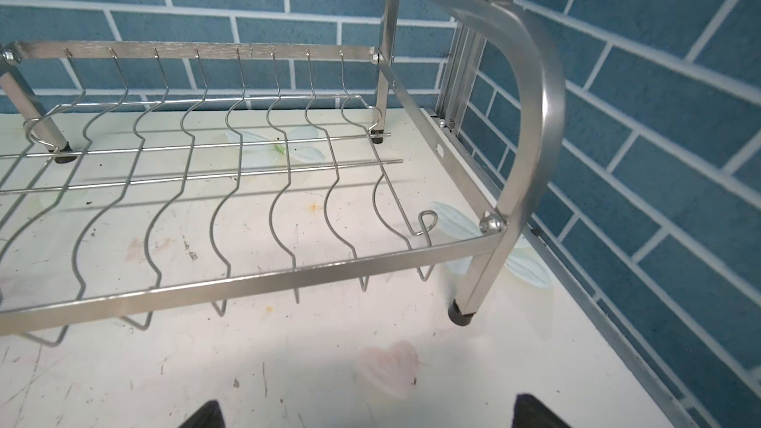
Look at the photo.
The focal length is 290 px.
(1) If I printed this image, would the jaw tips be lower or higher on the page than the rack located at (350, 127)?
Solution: The jaw tips are lower in the image.
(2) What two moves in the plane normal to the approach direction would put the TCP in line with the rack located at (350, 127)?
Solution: Adjust 1.7 centimetres to the left and 4.2 centimetres up.
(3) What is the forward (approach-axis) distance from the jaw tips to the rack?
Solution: Still 34.0 centimetres.
